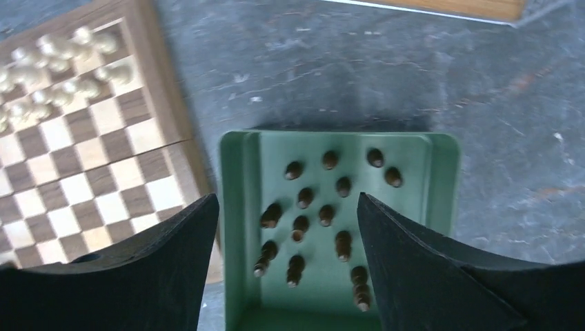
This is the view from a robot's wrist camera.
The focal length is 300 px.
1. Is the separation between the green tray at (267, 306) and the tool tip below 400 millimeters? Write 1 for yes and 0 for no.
1
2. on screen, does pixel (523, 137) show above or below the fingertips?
Above.
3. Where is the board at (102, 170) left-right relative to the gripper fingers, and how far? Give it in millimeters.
Left 184 millimeters.
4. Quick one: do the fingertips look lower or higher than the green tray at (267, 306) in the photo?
Higher.
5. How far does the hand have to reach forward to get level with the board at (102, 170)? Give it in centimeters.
~10 centimeters.
